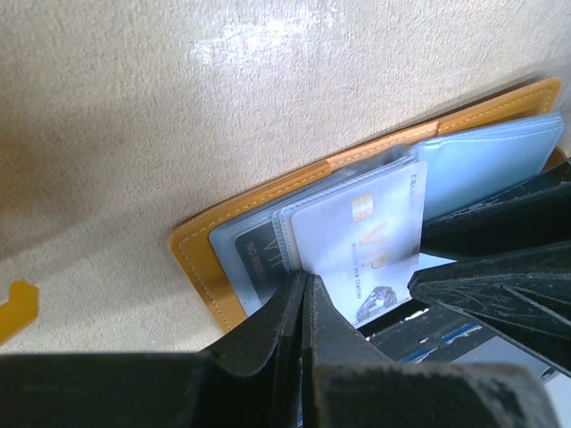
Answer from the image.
Question: Which half of a non-mirrored copy of this photo contains the part of the card holder at (528,102), left or right?
Answer: Right.

Question: Is a leftward sweep from the image centre the one that risks meeting the card holder at (528,102)?
Answer: No.

